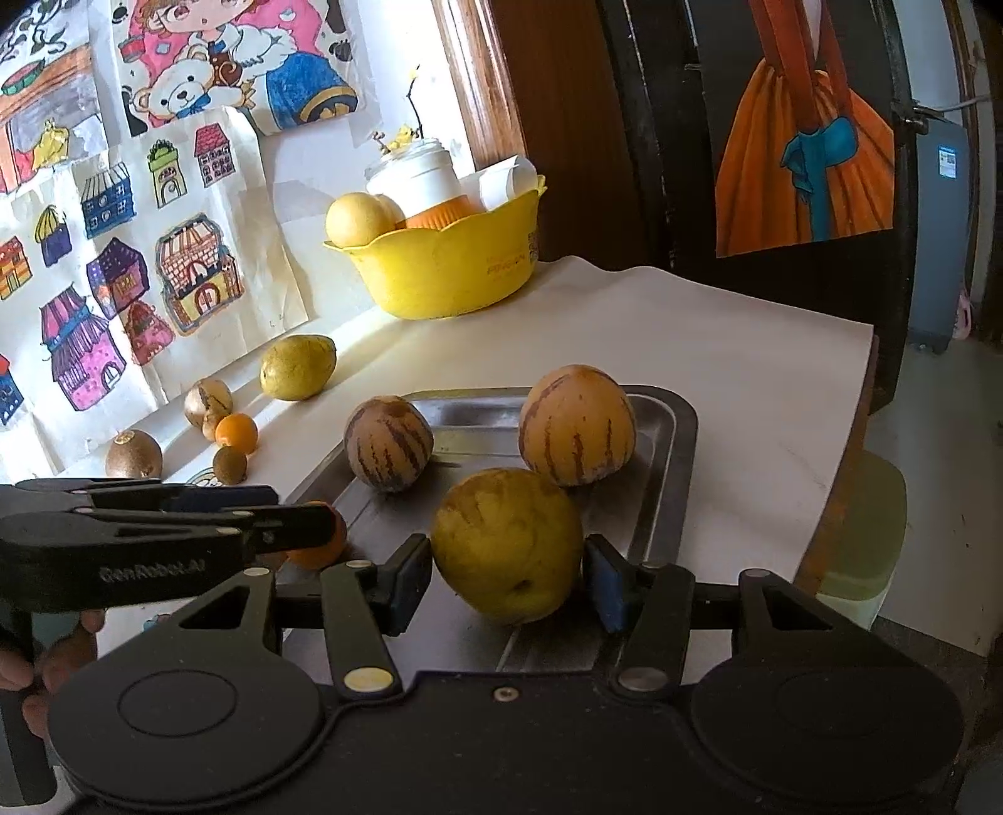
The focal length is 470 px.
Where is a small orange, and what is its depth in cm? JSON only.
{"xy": [235, 431], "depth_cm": 30.1}
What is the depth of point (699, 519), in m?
0.18
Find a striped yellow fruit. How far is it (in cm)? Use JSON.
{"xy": [576, 422], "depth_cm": 18.2}
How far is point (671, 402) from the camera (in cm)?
21.5
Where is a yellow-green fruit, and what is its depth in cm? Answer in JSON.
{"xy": [506, 530], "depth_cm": 13.1}
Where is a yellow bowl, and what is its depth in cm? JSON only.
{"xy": [464, 267], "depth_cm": 36.8}
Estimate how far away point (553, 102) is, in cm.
43.1
